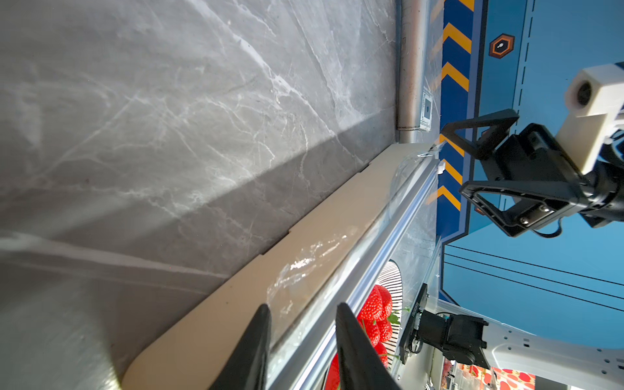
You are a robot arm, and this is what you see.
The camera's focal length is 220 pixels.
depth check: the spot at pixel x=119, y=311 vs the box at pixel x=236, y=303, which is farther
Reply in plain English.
Of the pair the spot at pixel x=119, y=311 and the box at pixel x=236, y=303, the one farther out is the box at pixel x=236, y=303.
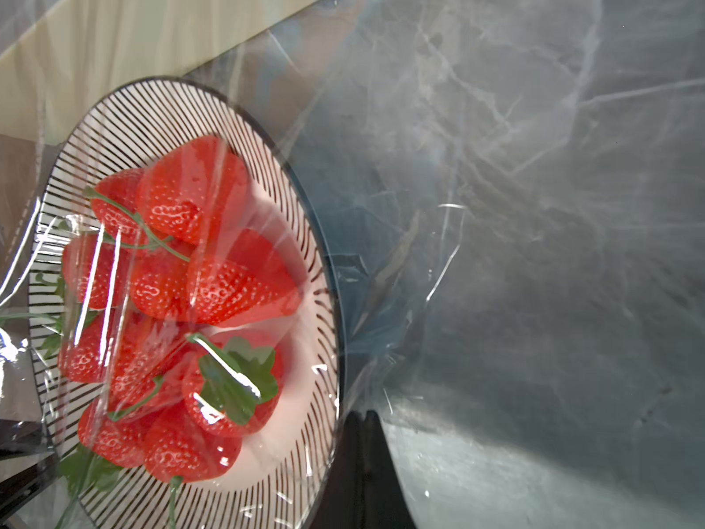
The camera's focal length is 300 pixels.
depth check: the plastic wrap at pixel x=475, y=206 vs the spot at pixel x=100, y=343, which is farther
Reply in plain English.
Of the pair the plastic wrap at pixel x=475, y=206 and the spot at pixel x=100, y=343, the one farther out is the spot at pixel x=100, y=343.
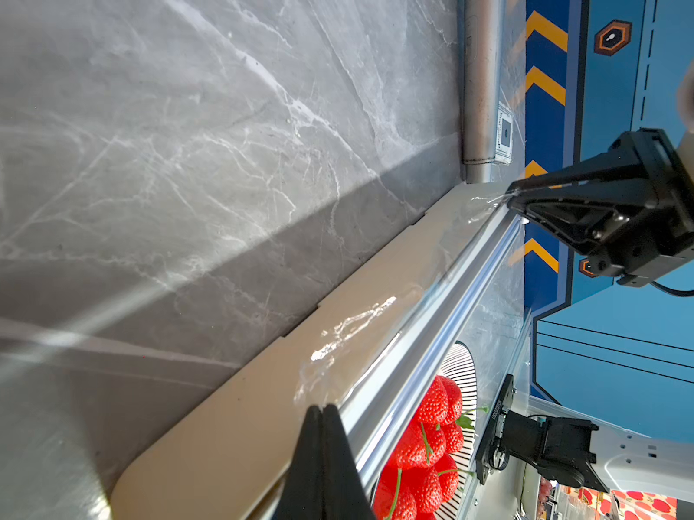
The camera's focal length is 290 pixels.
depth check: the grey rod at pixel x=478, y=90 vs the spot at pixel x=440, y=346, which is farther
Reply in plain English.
Of the pair the grey rod at pixel x=478, y=90 and the spot at pixel x=440, y=346, the one farther out is the grey rod at pixel x=478, y=90.
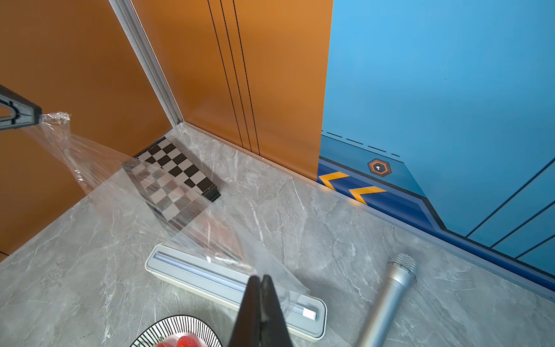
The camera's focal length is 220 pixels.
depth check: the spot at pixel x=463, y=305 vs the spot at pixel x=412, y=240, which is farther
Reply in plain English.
Of the pair the spot at pixel x=463, y=305 and the spot at pixel x=412, y=240, the one farther out is the spot at pixel x=412, y=240.
